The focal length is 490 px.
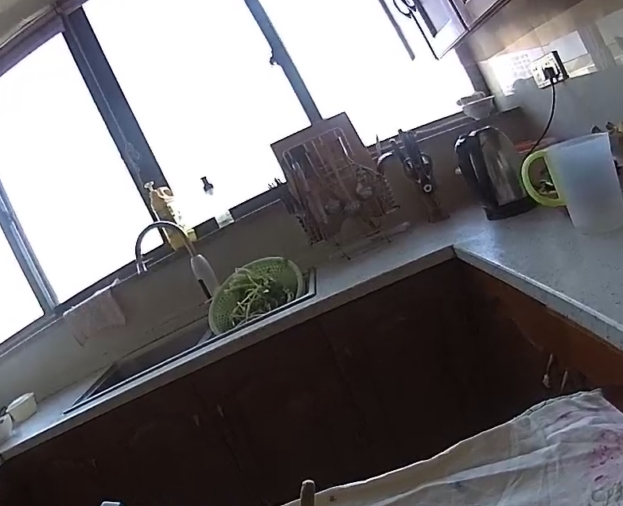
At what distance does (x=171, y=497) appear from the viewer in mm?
1209

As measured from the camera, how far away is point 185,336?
1.570 meters

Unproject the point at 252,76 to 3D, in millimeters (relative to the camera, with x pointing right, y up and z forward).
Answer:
(-215, 698, 1821)

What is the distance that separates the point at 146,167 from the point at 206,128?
0.278 meters

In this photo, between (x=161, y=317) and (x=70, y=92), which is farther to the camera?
(x=70, y=92)

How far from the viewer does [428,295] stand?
113.2 cm

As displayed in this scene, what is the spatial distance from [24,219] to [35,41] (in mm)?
805

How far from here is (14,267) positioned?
1896 millimetres

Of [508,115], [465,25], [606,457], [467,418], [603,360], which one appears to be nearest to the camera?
[606,457]

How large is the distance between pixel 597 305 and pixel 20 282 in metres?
2.136

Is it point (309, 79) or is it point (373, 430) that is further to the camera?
point (309, 79)

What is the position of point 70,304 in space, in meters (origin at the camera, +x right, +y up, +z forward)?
(-1.006, -0.174, 1.877)

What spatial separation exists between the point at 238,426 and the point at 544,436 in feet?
3.058

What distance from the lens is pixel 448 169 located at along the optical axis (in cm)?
153.2

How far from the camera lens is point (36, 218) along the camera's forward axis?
74.52 inches

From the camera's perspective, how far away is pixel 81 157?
1863 mm

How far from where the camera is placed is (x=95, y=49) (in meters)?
1.791

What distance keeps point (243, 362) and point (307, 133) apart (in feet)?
2.629

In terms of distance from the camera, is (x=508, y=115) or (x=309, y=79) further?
(x=309, y=79)

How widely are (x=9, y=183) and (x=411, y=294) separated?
1.777 m

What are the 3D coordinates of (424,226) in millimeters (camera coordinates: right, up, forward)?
(342, 90, 1479)

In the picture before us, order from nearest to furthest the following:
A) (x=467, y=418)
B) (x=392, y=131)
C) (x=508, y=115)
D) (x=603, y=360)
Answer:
(x=603, y=360)
(x=467, y=418)
(x=508, y=115)
(x=392, y=131)

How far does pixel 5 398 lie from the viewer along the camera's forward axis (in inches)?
69.46
